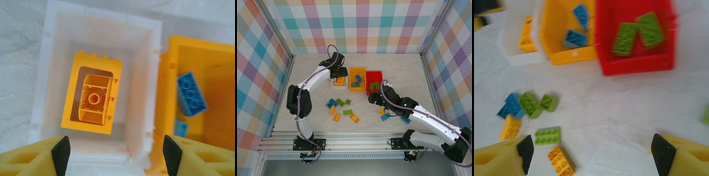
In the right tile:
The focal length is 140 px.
**Question:** does the tool need to go right to center on the red bin at pixel (635, 66)
True or false?
**Answer:** true

**Question:** How much further along its pointing direction must the tool tip go to reach the level of the red bin at pixel (635, 66) in cm?
**Answer:** 16.8 cm

